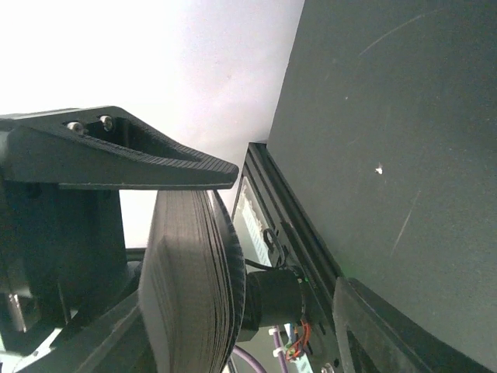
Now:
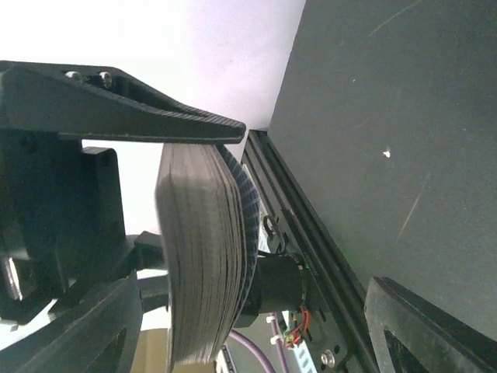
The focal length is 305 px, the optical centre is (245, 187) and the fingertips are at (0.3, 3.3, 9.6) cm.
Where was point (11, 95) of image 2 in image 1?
[15, 152]
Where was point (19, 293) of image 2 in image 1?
[23, 325]
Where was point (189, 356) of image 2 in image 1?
out of view
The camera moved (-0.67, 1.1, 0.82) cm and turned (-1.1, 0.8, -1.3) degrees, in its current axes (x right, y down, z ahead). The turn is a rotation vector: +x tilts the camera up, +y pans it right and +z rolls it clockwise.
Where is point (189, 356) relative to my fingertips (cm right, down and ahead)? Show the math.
Same point in image 1: out of view, so can't triangulate
Estimated depth ~ 8.8 cm
Right of the camera = (x - centre x) * depth / focal length = (189 - 245) * 8.8 / 305 = -1.6 cm
Down from the camera = (y - centre y) * depth / focal length = (356 - 187) * 8.8 / 305 = 4.9 cm
Offset = (right, down, depth) - fingertips = (-1.6, 4.9, 8.8) - (0.3, 3.3, 9.6) = (-1.9, 1.6, -0.8) cm
Would closing now pinch that exact spot? maybe
